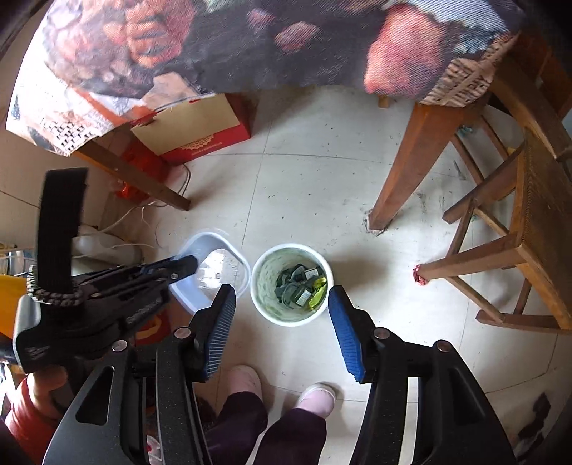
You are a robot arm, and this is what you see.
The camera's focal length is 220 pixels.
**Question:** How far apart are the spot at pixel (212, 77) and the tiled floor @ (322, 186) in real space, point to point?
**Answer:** 0.575 meters

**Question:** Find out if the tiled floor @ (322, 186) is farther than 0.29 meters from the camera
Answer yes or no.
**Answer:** yes

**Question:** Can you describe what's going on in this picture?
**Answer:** The camera looks down on a pale tiled floor, with a table covered by a floral cloth at the top and wooden furniture on the right. Someone is holding a hand-held gripper, and two dark gripper jaws reach in from the bottom. On the floor are a round white container with small dark items in it and a pale bluish container beside it.

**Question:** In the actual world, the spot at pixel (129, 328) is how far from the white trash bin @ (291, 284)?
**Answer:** 0.527 meters

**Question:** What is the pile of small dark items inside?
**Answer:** A round white container

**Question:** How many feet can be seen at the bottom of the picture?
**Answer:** Two

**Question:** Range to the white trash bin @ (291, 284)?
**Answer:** 0.599 meters

